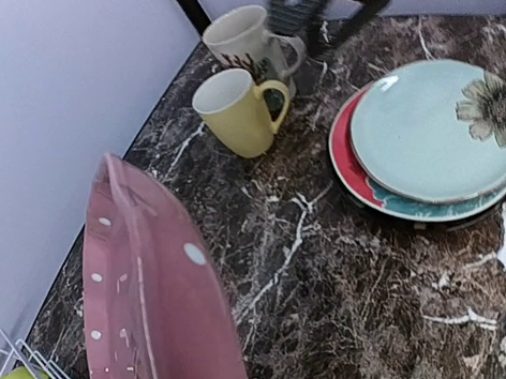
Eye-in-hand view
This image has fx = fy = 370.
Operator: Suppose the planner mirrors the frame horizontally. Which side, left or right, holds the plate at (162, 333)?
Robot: Right.
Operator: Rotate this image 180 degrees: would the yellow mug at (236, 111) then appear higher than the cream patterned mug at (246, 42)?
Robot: Yes.
